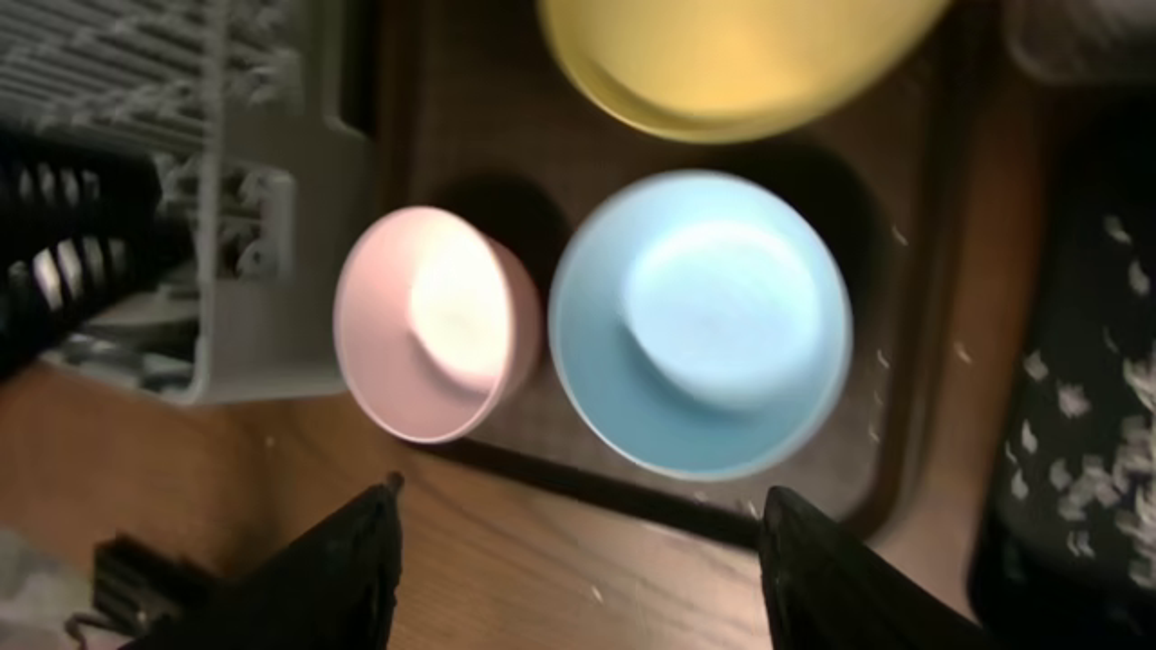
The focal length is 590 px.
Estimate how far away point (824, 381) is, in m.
0.227
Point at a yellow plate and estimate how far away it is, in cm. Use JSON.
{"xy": [712, 71], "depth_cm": 26.8}
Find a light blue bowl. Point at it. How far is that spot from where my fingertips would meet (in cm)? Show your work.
Where the fingertips would meet: pixel (571, 538), depth ≈ 9.5 cm
Light blue bowl: pixel (699, 307), depth ≈ 27.2 cm
Ahead = object depth − fingertip depth = 27.2 − 9.5 = 17.7 cm
Right of the fingertips ≈ 5.9 cm
Down from the fingertips ≈ -4.2 cm
Straight-line distance = √(ahead² + right² + down²) = √(17.7² + 5.9² + (-4.2)²) = 19.1 cm
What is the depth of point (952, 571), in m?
0.230
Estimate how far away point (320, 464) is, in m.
0.411
